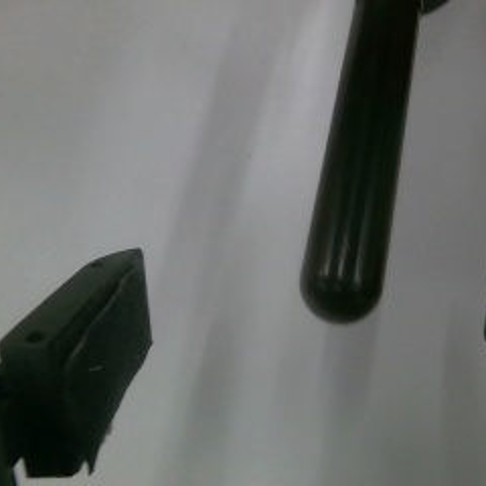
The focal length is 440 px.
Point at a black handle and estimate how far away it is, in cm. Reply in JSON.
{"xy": [355, 207], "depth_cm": 9.1}
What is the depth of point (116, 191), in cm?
16.1
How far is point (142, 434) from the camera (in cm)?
14.6
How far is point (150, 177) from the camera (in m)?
0.163
